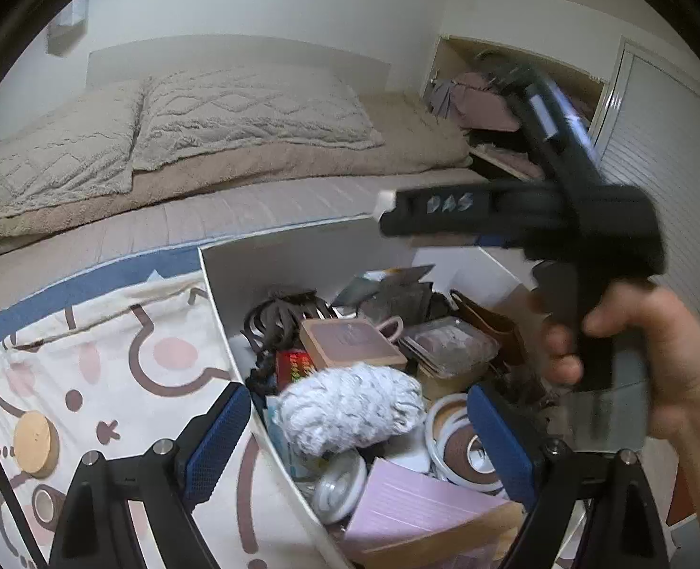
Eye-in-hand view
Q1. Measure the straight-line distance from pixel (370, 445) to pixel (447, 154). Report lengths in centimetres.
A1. Approximately 104.9 centimetres.

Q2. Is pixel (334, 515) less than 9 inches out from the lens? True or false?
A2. True.

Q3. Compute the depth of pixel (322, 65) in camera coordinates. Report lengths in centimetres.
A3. Approximately 86.4 centimetres.

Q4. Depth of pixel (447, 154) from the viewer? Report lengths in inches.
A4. Approximately 37.8 inches.

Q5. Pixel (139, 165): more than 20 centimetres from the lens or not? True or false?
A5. True.

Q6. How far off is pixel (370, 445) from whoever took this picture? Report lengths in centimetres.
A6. Approximately 15.7 centimetres.

